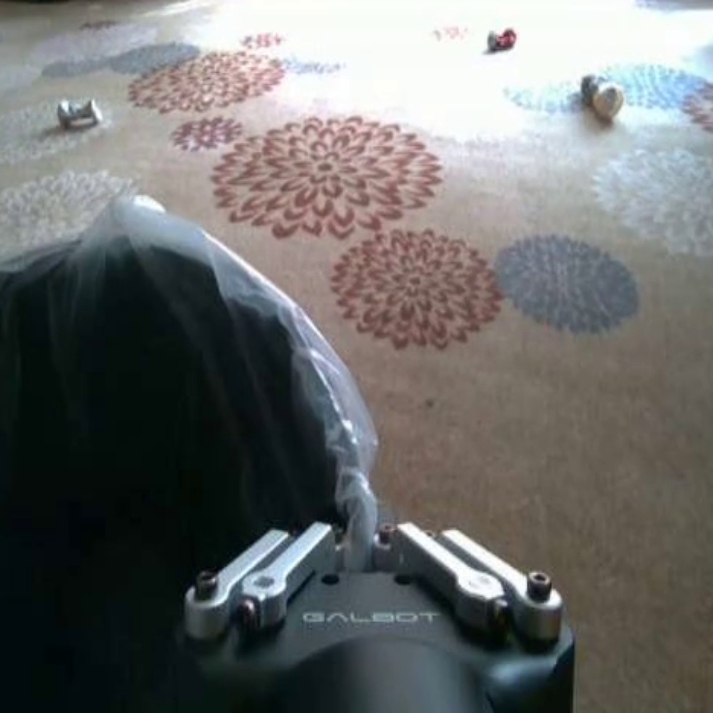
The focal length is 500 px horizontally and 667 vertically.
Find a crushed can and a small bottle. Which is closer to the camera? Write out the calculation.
Crushed can: at (78, 115), depth ≈ 151.9 cm
Small bottle: at (599, 95), depth ≈ 135.1 cm
Compare the depths: 135.1 < 151.9
Closer: small bottle
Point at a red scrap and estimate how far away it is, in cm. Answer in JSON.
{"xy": [500, 40], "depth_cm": 183.4}
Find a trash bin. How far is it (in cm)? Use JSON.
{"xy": [66, 483], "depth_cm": 22.4}
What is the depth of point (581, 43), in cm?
183.4
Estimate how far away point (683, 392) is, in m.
0.697
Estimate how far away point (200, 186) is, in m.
1.212
